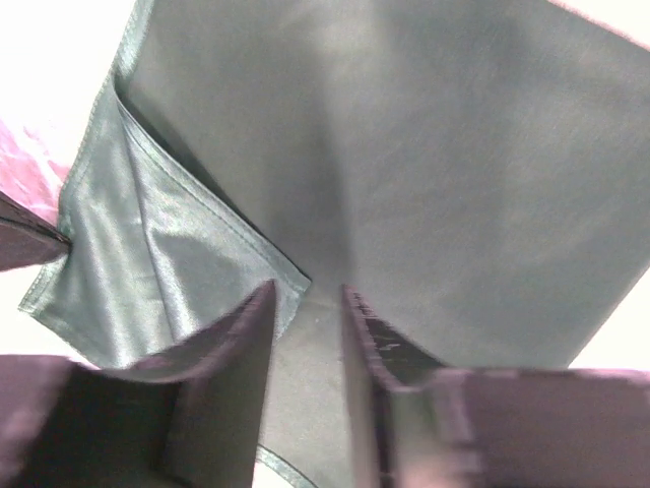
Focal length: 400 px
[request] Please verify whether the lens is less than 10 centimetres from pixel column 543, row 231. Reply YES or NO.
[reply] NO
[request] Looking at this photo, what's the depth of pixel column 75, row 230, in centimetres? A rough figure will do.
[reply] 20 centimetres
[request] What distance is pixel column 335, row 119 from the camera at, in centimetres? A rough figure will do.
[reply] 17 centimetres
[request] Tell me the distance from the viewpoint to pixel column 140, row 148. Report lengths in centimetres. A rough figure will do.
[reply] 18 centimetres
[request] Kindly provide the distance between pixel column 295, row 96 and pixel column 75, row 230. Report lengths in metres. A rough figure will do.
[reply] 0.13 metres
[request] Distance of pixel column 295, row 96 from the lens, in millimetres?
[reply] 168 millimetres
